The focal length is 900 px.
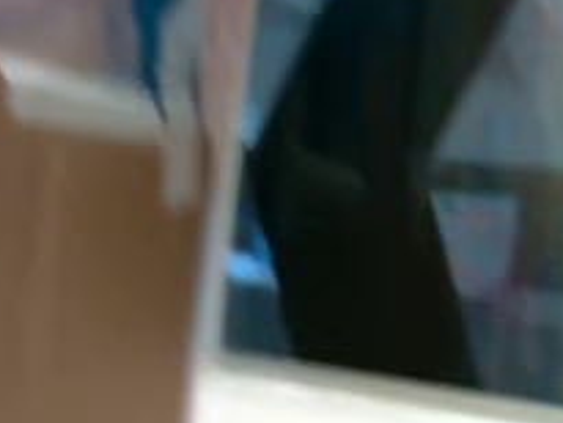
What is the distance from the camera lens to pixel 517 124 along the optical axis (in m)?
0.82

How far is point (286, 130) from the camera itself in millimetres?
917

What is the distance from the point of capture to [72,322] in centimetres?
77.4

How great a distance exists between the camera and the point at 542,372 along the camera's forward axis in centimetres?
78.9

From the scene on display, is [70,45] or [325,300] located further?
[325,300]

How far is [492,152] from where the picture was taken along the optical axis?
824 mm

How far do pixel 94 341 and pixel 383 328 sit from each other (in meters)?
0.26

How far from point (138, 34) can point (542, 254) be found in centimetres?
40.4

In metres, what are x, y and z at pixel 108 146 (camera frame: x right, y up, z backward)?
(-0.140, 0.052, -0.793)

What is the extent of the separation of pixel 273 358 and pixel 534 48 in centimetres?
39.5

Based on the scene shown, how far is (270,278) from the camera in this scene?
35.99 inches

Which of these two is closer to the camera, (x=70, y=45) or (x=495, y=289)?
(x=70, y=45)

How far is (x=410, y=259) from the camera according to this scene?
853 millimetres

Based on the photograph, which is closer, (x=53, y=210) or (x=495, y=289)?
(x=53, y=210)

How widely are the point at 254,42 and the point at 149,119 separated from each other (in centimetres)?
16.6

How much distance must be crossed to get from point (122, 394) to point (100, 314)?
82 mm

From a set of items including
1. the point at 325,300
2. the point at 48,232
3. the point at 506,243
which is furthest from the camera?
the point at 325,300

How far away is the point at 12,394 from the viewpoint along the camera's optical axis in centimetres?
72.6

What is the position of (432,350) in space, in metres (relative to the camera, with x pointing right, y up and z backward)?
(0.145, -0.132, -0.836)

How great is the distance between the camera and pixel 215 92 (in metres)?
0.90

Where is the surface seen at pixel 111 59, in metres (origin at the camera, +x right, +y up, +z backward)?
(-0.136, 0.124, -0.792)

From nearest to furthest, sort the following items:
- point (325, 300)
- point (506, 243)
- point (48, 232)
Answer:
point (48, 232)
point (506, 243)
point (325, 300)

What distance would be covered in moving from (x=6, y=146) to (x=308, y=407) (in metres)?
0.36
